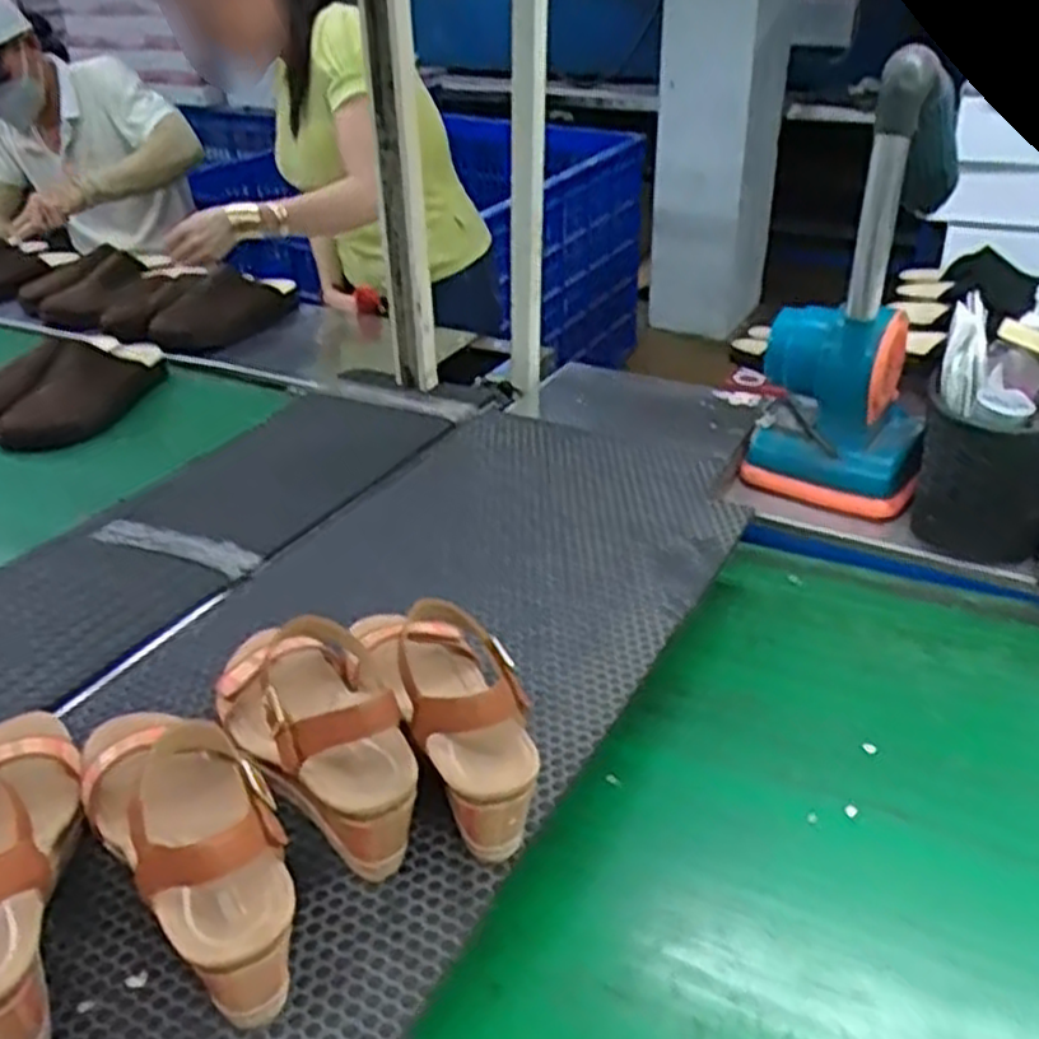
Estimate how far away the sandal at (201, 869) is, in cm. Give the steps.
Endpoints: (97, 729), (283, 1008)
Real span ~ 20.0 cm
Span in pixels = sqrt((283 - 97)**2 + (1008 - 729)**2) = 335 px
Focal length ~ 970 px
Distance = focal length * real span / span in pixels = 970 * 20.0 / 335 = 57.9 cm
